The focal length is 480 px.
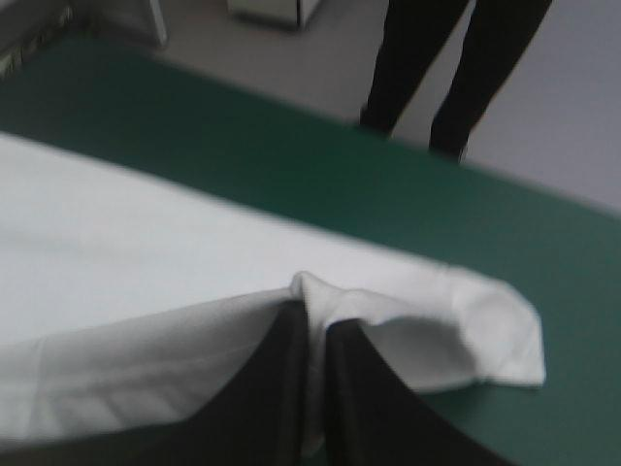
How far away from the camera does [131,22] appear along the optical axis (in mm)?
2377

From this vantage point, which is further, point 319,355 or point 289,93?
point 289,93

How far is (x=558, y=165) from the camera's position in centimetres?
178.8

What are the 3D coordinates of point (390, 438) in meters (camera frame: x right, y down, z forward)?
(0.011, 0.031, 0.066)

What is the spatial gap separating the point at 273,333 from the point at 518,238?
45.3cm

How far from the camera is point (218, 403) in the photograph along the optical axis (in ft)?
0.246

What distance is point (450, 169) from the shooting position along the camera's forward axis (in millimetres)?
556

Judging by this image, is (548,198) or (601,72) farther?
(601,72)

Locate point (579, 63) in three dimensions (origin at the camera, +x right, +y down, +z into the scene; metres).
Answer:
(1.202, -0.654, 2.153)

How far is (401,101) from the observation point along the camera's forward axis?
1610 mm

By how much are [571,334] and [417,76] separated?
118.9 centimetres

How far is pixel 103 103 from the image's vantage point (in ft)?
2.054

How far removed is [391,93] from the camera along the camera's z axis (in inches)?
62.09

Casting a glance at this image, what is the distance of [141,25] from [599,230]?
7.758 feet

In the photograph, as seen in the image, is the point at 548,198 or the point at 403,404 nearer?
the point at 403,404

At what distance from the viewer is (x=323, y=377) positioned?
0.343 ft

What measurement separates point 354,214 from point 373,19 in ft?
7.213

